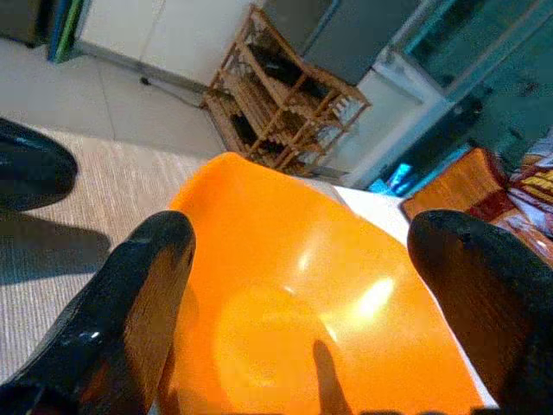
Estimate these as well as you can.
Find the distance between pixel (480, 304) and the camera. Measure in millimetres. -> 75
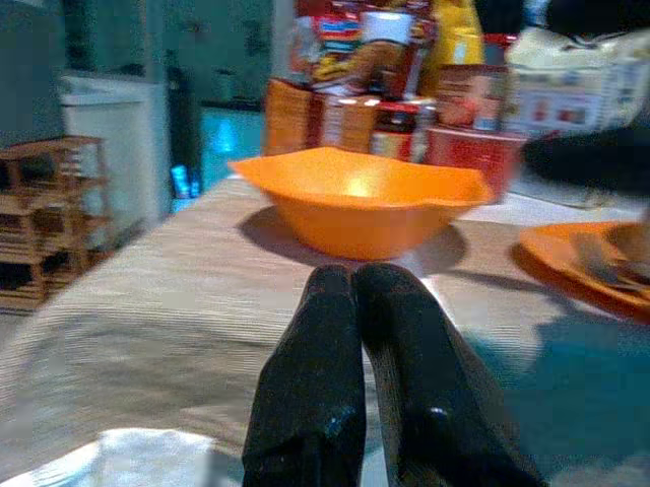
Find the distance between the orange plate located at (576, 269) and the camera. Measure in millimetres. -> 296
